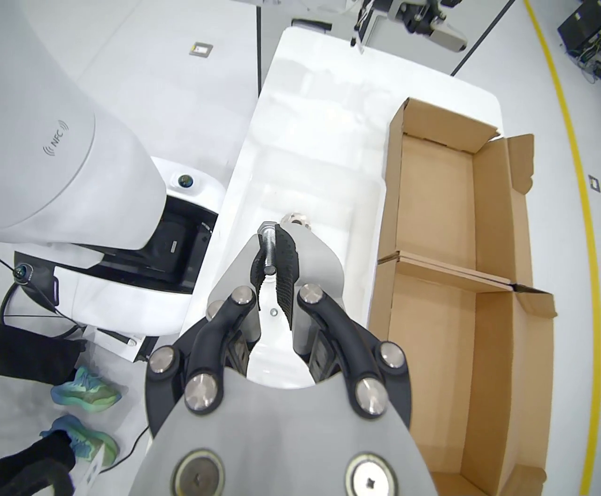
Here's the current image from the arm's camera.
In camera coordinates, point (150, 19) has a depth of 141.6 cm.
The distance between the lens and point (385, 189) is 44.1 cm.
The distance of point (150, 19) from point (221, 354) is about 224.1 cm.
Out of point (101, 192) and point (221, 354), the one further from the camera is point (101, 192).
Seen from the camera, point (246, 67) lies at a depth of 135.7 cm.
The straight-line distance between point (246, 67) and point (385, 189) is 140.4 cm.
